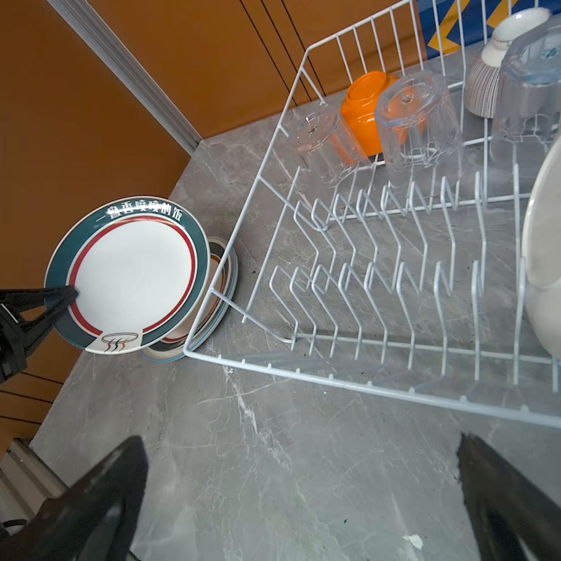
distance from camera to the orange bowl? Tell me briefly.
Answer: The camera is 0.403m from the orange bowl.
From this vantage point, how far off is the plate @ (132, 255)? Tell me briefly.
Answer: Approximately 0.422m.
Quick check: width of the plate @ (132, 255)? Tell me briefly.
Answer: Probably around 0.170m.
